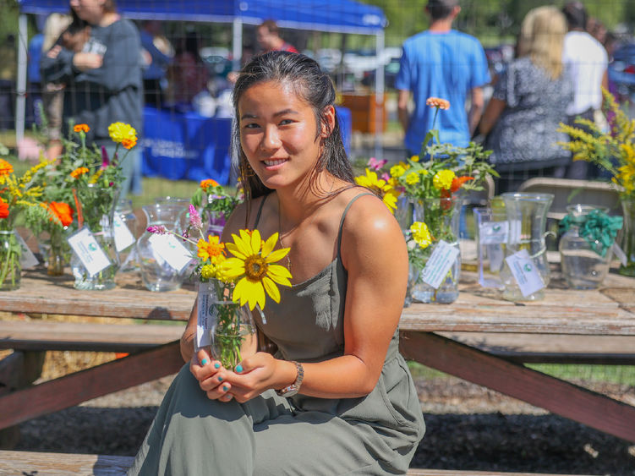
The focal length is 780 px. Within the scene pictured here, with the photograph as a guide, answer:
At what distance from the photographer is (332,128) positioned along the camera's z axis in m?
1.81

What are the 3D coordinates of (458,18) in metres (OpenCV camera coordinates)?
(2.37, -3.69, 13.12)

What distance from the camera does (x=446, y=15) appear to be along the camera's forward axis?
4.36 m

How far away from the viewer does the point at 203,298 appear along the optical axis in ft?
5.06

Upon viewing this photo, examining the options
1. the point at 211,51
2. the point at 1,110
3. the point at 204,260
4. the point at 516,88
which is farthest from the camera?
the point at 211,51

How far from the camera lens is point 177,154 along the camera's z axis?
7648 millimetres

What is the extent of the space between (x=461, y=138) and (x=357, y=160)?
1.96 meters

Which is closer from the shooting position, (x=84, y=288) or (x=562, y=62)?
(x=84, y=288)

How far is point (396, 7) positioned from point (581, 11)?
719 inches

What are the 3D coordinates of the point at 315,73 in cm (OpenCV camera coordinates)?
(0, -37, 174)

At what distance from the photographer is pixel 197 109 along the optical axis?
877cm

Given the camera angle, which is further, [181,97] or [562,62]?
[181,97]

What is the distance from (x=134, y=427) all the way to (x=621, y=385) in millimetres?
2212

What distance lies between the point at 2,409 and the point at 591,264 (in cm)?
195

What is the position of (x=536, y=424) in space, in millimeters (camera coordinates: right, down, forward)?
(925, 786, 3305)

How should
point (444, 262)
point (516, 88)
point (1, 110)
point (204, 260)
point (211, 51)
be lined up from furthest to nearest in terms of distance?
1. point (211, 51)
2. point (1, 110)
3. point (516, 88)
4. point (444, 262)
5. point (204, 260)

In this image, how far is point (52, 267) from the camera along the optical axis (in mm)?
2454

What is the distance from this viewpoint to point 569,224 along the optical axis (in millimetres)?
2417

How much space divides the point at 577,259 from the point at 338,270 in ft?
3.24

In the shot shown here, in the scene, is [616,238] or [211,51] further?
[211,51]

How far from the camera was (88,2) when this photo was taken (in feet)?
15.1

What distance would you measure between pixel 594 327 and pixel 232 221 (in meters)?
0.98

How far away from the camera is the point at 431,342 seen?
228cm
